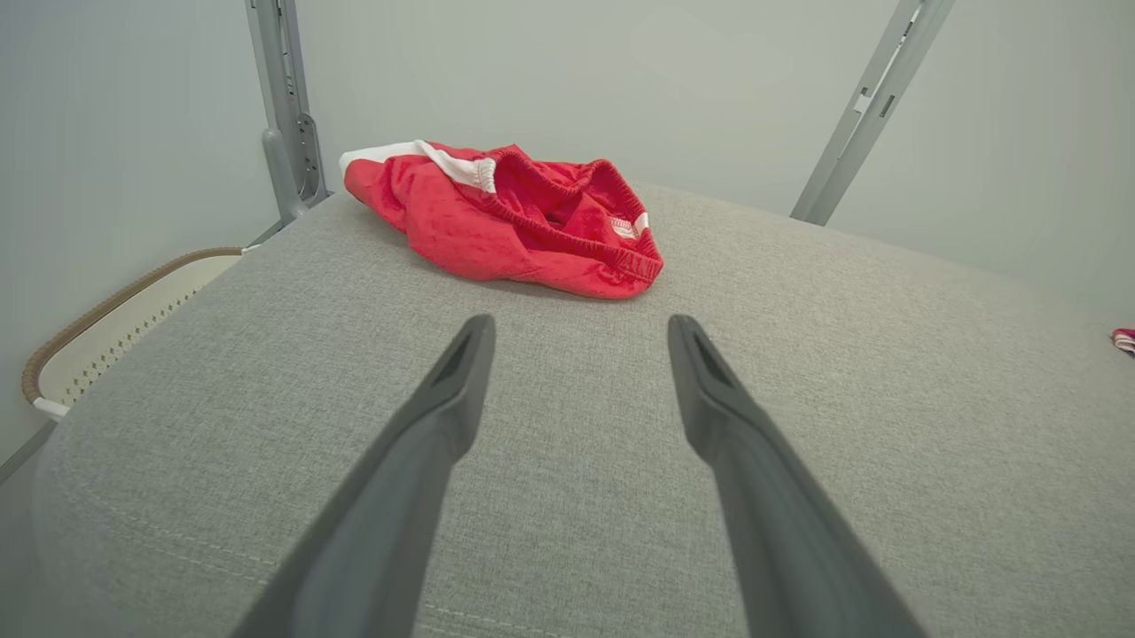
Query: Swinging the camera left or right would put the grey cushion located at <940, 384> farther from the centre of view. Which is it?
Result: left
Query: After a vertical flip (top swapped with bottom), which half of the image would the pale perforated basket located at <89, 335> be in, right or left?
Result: left
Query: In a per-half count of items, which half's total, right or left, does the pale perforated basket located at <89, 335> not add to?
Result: right
